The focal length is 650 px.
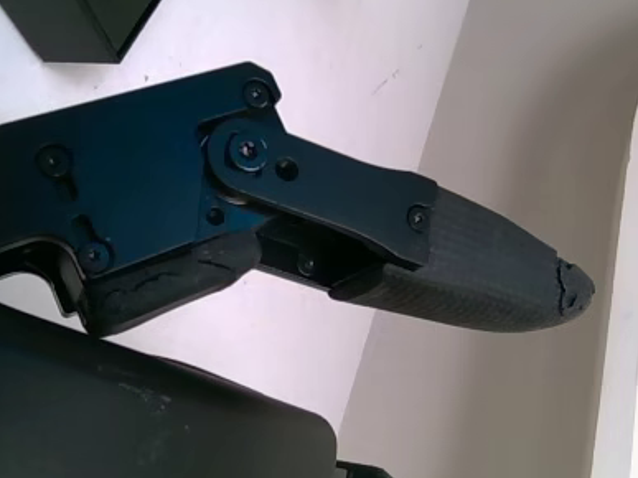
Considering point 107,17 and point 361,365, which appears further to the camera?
point 361,365

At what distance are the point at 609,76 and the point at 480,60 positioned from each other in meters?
0.183

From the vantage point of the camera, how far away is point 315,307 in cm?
59.5

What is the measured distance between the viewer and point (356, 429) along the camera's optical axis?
0.749 metres

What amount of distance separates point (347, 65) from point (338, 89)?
2.5 cm

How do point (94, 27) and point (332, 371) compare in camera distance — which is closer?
point (94, 27)

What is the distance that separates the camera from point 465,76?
0.974 meters

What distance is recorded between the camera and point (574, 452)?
72.1 centimetres

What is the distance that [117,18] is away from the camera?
23.5cm

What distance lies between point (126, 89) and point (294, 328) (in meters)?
0.295

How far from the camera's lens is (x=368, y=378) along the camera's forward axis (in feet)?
2.538

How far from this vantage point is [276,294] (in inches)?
19.97

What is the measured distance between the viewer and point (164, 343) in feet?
1.225

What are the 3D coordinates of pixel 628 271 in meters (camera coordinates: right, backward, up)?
(0.339, -0.722, -0.036)

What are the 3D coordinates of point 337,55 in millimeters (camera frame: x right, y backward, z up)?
(14, -541, 152)

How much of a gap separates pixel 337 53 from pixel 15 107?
337mm

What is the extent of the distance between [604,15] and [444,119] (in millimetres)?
317

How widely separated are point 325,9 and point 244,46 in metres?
0.128

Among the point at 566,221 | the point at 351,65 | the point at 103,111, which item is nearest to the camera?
the point at 103,111

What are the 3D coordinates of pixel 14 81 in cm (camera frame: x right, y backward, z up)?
(-11.8, -24.5, 6.1)

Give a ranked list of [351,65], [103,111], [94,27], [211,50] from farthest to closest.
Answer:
[351,65] → [211,50] → [94,27] → [103,111]

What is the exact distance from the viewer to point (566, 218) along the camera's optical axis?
0.849 meters

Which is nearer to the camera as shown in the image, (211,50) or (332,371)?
(211,50)
